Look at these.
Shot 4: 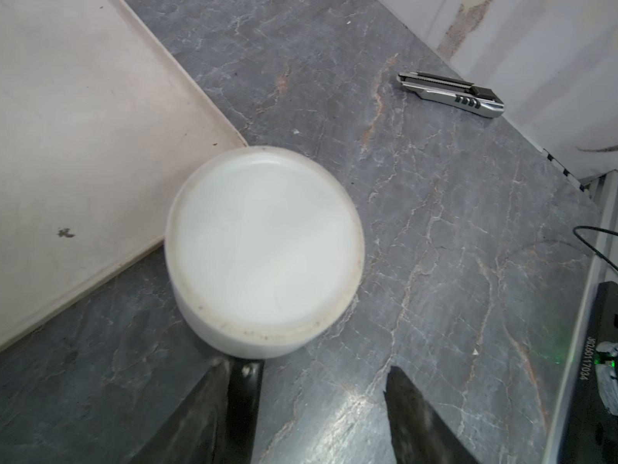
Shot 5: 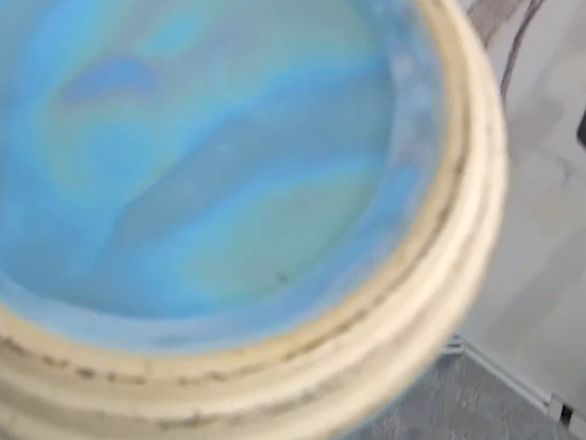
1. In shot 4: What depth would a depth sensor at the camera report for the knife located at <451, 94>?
Roughly 31.9 centimeters from the viewpoint.
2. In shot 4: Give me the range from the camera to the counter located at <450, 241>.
The camera is 24.7 centimeters from the counter located at <450, 241>.
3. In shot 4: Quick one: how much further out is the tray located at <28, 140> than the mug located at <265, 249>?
7.9 centimeters, approximately.
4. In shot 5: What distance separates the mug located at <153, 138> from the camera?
7.0 centimeters.
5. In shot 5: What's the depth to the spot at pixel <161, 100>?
It's roughly 7.2 centimeters from the lens.
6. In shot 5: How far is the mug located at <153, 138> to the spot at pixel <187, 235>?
That's roughly 1.3 centimeters.
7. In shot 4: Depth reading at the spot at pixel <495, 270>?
Depth: 24.9 centimeters.
